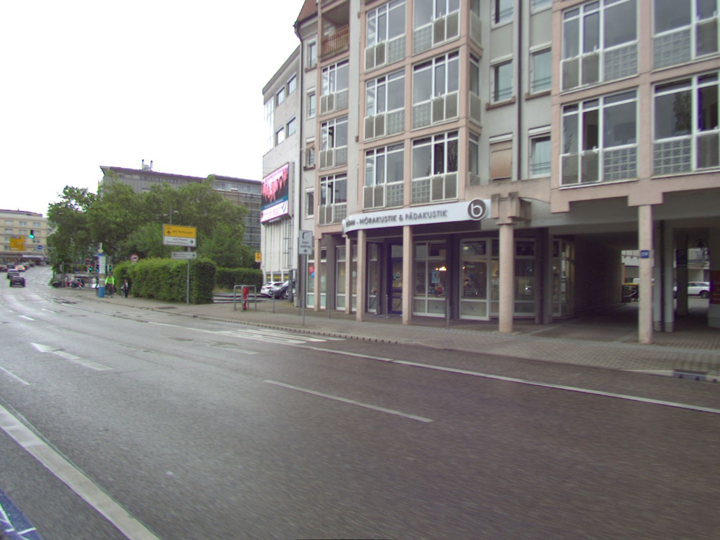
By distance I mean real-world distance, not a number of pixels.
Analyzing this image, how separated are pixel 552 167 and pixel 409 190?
4.90 m

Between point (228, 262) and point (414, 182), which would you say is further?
point (228, 262)

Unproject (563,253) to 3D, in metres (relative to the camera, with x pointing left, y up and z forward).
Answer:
(-8.39, 0.69, 18.88)

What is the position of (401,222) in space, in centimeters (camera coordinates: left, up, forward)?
(-155, 172, 1689)

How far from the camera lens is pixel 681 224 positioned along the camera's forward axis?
1442 centimetres

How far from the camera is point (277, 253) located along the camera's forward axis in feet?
169

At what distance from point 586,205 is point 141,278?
31793 mm

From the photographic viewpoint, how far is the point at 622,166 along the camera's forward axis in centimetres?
1249

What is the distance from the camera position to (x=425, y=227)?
17684 mm

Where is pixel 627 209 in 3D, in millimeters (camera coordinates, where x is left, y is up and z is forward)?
(-7822, 1722, 13405)

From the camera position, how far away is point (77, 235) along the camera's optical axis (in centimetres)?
6449

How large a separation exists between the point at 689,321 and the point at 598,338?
673cm

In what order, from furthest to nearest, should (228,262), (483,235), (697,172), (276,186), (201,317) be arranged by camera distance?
(228,262) → (276,186) → (201,317) → (483,235) → (697,172)

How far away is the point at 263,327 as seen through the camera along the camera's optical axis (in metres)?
17.6

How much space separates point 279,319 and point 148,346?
31.7 feet

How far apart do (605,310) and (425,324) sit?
10.9 meters

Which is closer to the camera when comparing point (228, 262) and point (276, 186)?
point (276, 186)

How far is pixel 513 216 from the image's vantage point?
14.1 meters

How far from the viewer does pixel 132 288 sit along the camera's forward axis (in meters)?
36.6

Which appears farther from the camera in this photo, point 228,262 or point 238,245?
point 238,245

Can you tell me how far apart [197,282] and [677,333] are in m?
23.4

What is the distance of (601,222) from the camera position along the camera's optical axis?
13.8 m

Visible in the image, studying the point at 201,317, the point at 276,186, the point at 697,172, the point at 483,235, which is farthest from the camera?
the point at 276,186
